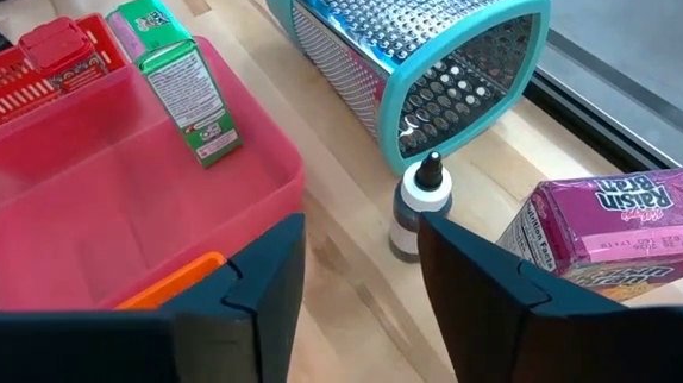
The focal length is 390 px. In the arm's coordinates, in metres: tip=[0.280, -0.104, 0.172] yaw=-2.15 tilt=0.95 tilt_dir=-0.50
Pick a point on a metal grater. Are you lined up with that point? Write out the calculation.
Metal grater: at (413, 55)
Spot straight below the gripper: (381, 344)
Offset right in the picture ≈ 0.032 m
Offset up in the picture ≈ 0.144 m
Picture right, in the arm's axes = (cos(yaw), sin(yaw)) = (cos(-2.15), sin(-2.15)) = (-0.547, -0.837)
Picture up, in the arm's axes = (-sin(yaw), cos(yaw)) = (0.837, -0.547)
Move = offset right × picture right + offset up × picture up = 0.032 × (-0.547, -0.837) + 0.144 × (0.837, -0.547) = (0.103, -0.106) m
New position = tip + move = (0.280, -0.104) + (0.103, -0.106) = (0.383, -0.210) m
Distance to move = √(0.103² + (-0.106)²) = 0.148 m
Lined up (within 0.02 m)? 0.148 ≥ 0.02, so no
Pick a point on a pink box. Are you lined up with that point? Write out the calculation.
Pink box: at (615, 231)
Spot straight below the gripper: (381, 344)
Offset right in the picture ≈ 0.104 m
Offset up in the picture ≈ 0.023 m
Picture right, in the arm's axes = (cos(yaw), sin(yaw)) = (cos(-2.15), sin(-2.15)) = (-0.547, -0.837)
Picture up, in the arm's axes = (-sin(yaw), cos(yaw)) = (0.837, -0.547)
Move = offset right × picture right + offset up × picture up = 0.104 × (-0.547, -0.837) + 0.023 × (0.837, -0.547) = (-0.038, -0.100) m
New position = tip + move = (0.280, -0.104) + (-0.038, -0.100) = (0.242, -0.204) m
Distance to move = √((-0.038)² + (-0.100)²) = 0.107 m
Lined up (within 0.02 m)? 0.107 ≥ 0.02, so no
